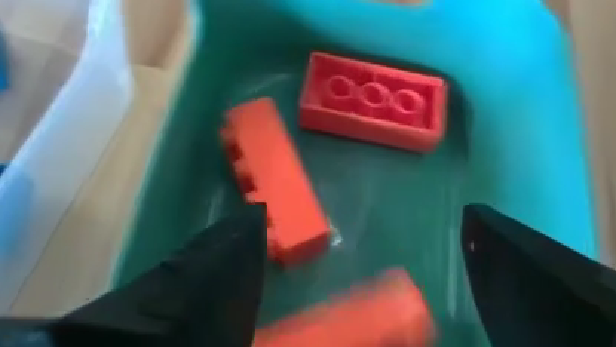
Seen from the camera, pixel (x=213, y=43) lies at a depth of 20.1 cm.
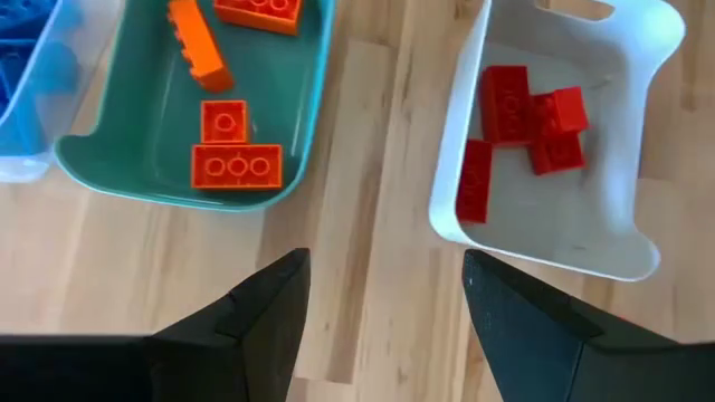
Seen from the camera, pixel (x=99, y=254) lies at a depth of 26.9 cm.
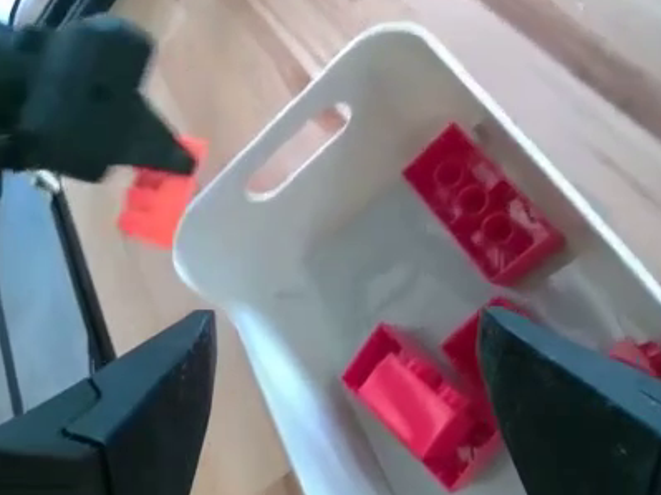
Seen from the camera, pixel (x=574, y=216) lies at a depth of 19.6 cm.
